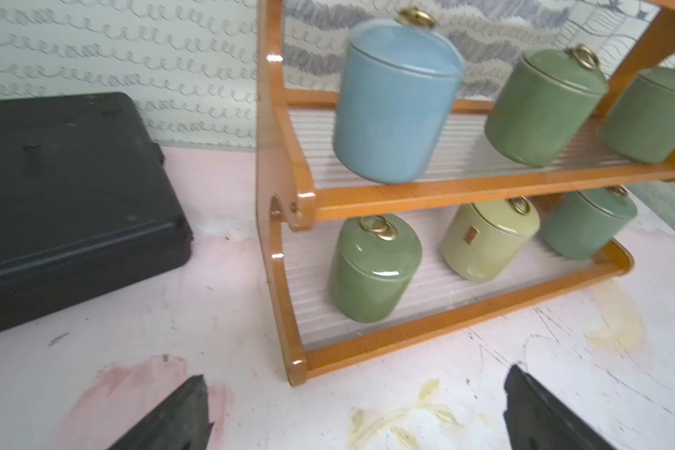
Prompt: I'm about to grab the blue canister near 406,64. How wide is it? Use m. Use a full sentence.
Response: From the image, the width of the blue canister near 406,64 is estimated at 0.068 metres.

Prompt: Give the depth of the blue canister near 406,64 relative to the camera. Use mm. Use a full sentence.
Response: The z-distance from the camera to the blue canister near 406,64 is 163 millimetres.

